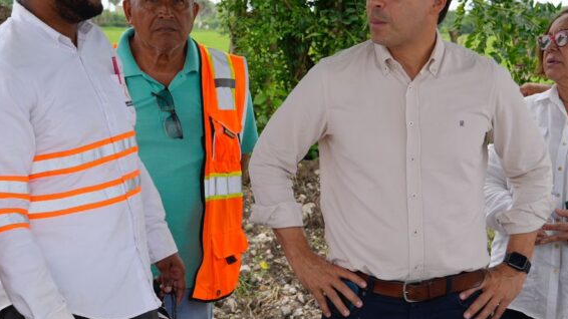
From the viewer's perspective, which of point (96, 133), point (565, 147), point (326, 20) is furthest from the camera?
point (326, 20)

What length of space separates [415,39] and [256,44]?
3.79 metres

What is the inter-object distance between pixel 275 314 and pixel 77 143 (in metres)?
2.88

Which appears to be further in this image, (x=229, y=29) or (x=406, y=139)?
(x=229, y=29)

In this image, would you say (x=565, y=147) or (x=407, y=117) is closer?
(x=407, y=117)

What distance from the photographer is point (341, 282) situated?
8.63ft

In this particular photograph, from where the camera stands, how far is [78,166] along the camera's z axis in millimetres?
2138

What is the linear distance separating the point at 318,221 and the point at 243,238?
9.50 feet

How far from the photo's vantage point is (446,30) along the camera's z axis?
21.8 feet

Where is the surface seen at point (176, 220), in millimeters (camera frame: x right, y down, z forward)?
(-414, 232, 3054)

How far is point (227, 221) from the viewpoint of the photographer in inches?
121

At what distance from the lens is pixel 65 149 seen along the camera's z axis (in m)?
2.12

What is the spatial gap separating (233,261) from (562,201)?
4.20ft

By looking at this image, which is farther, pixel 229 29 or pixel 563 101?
pixel 229 29

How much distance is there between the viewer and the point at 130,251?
2.24 m

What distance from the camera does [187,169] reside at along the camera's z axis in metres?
3.04

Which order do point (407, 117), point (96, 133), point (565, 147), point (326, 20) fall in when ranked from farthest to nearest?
point (326, 20), point (565, 147), point (407, 117), point (96, 133)

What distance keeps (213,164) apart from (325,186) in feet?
1.63

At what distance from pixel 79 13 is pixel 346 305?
4.14 feet

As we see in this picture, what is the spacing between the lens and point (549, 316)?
120 inches

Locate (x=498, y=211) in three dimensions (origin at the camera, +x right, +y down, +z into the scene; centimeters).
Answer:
(81, 19, 307)

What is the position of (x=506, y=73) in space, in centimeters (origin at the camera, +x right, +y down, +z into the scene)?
(76, -30, 274)

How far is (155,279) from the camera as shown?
9.44 feet
